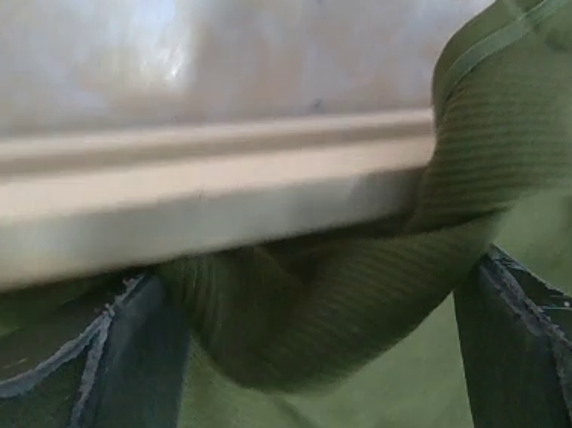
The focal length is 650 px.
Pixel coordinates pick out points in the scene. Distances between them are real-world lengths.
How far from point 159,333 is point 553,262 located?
104mm

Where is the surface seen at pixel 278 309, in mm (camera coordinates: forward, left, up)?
(131, 1, -19)

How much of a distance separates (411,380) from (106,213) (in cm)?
11.8

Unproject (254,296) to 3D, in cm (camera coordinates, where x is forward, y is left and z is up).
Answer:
(12.9, 0.6, -1.6)

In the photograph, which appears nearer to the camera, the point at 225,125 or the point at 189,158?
the point at 189,158

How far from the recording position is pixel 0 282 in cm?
10.6

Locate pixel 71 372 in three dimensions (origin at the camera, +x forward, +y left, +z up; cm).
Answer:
(7.9, 2.5, -1.8)

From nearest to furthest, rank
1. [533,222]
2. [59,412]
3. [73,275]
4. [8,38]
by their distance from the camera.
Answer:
1. [59,412]
2. [73,275]
3. [8,38]
4. [533,222]

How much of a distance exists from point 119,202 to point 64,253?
0.012 metres

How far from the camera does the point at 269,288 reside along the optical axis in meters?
0.131

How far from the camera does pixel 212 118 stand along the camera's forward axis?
16.3 cm

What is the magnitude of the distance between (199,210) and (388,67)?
92 millimetres

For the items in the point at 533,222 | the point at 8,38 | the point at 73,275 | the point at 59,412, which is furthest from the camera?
the point at 533,222

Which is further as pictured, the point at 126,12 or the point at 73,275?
the point at 126,12

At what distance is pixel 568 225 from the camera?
0.529 feet

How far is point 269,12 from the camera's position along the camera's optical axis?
0.528ft

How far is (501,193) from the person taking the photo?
12.7cm

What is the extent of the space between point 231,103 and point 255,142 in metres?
0.025

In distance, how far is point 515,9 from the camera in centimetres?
13.6

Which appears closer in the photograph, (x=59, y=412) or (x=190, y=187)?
(x=59, y=412)

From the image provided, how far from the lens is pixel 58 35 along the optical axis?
13.8 centimetres

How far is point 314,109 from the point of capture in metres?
0.178

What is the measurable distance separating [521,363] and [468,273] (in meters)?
0.035
